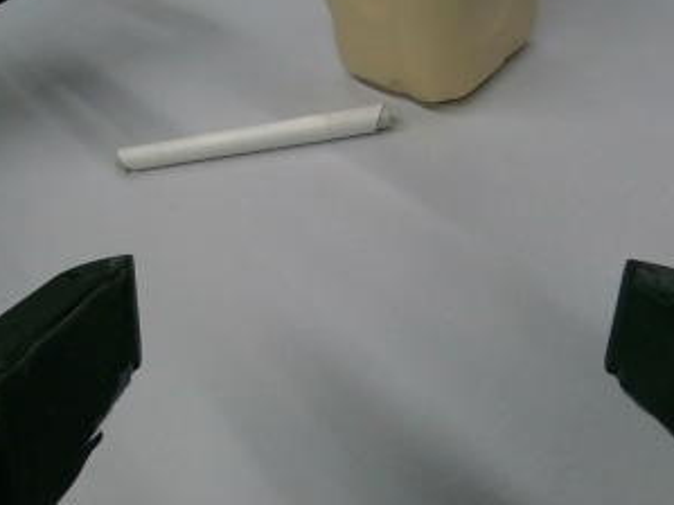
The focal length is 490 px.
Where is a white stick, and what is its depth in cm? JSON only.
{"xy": [352, 122], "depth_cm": 23.0}
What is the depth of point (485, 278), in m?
0.174
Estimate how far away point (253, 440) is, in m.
0.159
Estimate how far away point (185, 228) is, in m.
0.227
